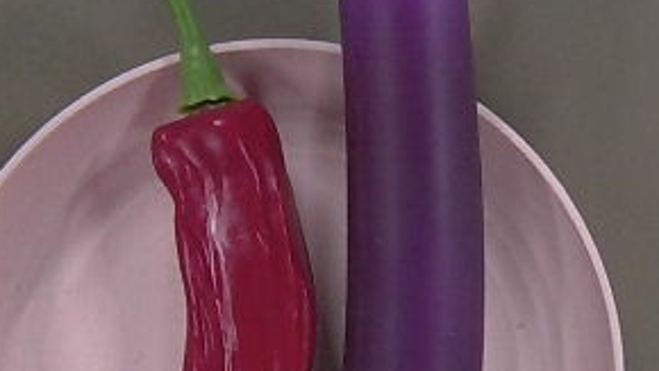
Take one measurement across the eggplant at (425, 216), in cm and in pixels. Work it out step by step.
Real size: about 3.6 cm
Edges: (348, 215), (482, 217)
Size in pixels = sqrt((482 - 348)^2 + (217 - 215)^2) = 134 px
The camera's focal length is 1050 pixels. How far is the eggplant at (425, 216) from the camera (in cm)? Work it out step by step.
Depth = focal length * real size / size in pixels = 1050 * 3.6 / 134 = 28.2 cm
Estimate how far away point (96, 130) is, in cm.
30.8
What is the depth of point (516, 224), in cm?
32.9
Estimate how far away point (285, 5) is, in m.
0.342
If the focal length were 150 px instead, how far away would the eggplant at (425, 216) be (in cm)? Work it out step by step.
Depth = focal length * real size / size in pixels = 150 * 3.6 / 134 = 4.0 cm
